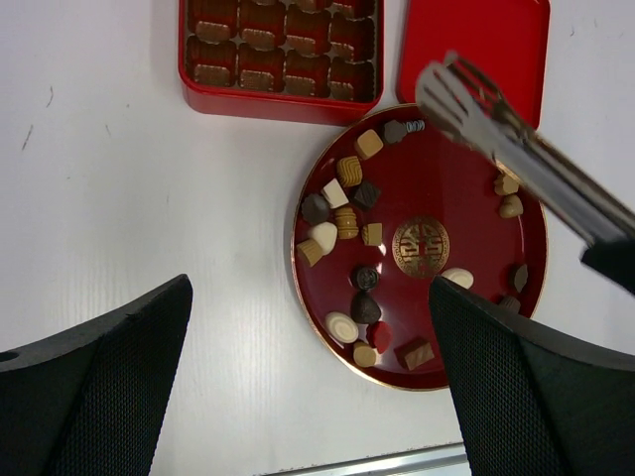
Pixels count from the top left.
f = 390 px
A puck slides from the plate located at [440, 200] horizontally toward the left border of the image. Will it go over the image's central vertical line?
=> yes
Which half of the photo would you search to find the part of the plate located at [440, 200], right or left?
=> right
